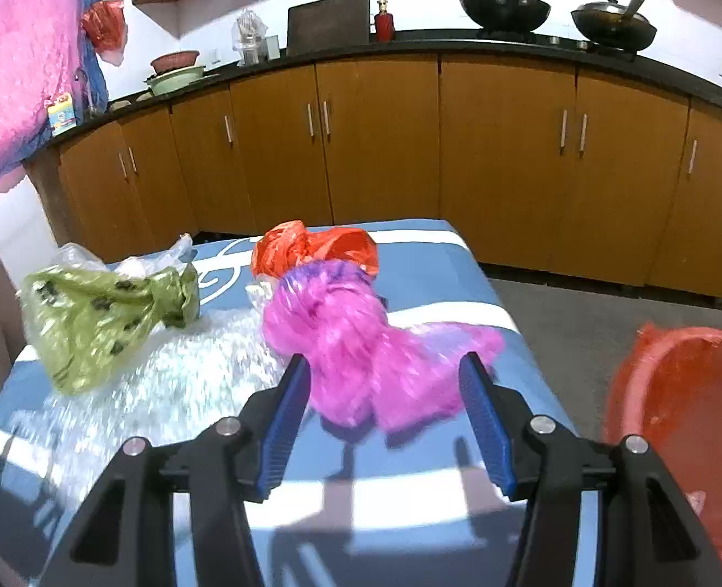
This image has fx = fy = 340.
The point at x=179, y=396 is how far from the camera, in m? roughly 0.170 metres
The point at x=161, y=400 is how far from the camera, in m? roughly 0.163 metres
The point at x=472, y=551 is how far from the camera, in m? roughly 0.119 metres
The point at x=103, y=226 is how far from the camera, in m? roughly 1.011 metres
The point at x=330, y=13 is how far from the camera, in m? roughly 1.127 metres
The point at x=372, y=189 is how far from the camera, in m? roughly 1.052 metres
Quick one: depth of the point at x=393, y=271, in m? roughly 0.308 metres
